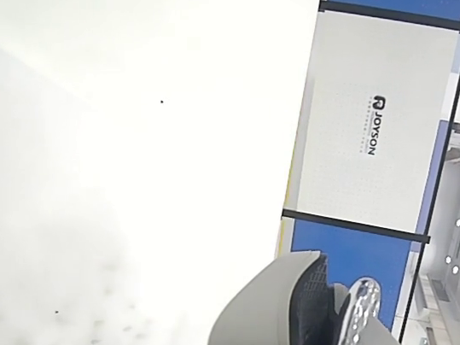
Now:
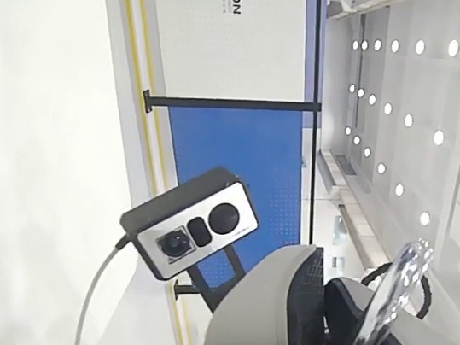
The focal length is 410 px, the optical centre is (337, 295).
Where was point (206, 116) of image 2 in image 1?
[325, 231]
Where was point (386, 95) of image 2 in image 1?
out of view
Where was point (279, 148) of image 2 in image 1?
[383, 269]
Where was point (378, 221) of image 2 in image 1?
out of view
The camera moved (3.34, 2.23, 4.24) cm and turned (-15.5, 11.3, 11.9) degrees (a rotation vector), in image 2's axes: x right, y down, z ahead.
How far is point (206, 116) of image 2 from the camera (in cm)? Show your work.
Match in image 1: (325, 231)
Lens distortion: small
Without the rotation = (325, 231) rotated by (15.5, -11.3, -11.9) degrees = (211, 119)
Parallax in x = 211 − 206 = 5 px, too small to triangulate
Depth ≈ 269.7 cm
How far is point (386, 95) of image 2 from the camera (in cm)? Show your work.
Match in image 1: out of view, so can't triangulate
Depth ≈ 1108.6 cm
